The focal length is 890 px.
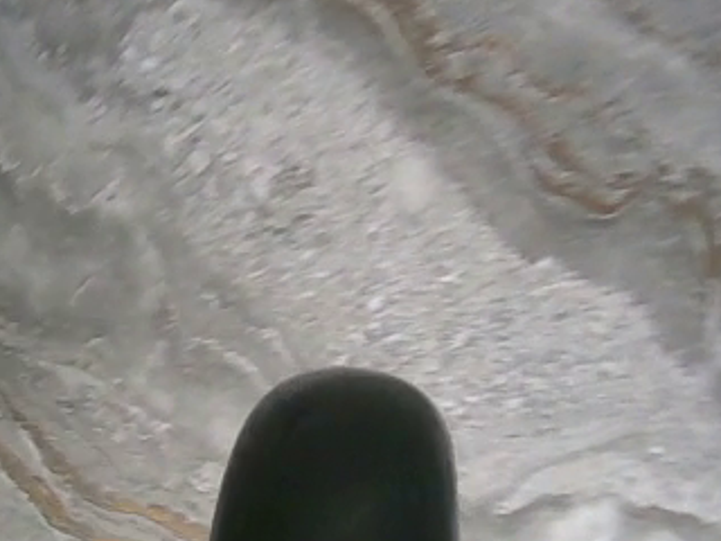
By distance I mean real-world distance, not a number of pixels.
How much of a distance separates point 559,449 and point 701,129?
3.74 inches

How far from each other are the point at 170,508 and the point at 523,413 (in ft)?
0.277

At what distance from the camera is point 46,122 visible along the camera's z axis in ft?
0.486

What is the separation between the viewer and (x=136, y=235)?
0.509 ft

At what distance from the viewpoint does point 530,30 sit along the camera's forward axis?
20.8 centimetres

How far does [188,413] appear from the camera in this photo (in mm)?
158

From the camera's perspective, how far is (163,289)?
0.157 meters

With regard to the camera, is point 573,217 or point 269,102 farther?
point 573,217

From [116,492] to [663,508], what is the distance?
0.140 m

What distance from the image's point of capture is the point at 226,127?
0.166 meters

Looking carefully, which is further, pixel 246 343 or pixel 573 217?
pixel 573 217

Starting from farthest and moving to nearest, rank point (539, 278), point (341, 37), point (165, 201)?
point (539, 278) > point (341, 37) > point (165, 201)

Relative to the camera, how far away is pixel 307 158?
175 mm

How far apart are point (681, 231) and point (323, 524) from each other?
18.9cm

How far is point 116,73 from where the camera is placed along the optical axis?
0.510ft

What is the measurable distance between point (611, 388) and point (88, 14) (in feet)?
0.472

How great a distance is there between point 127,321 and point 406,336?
6.0 centimetres

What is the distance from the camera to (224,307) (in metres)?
0.163

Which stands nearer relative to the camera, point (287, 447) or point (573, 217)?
point (287, 447)

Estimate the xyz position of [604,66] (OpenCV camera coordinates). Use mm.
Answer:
(59, -49, 220)

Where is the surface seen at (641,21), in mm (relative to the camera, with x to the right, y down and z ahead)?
(70, -62, 228)

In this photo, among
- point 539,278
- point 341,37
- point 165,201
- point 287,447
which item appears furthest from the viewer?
point 539,278

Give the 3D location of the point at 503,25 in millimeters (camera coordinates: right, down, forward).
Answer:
(32, -55, 204)
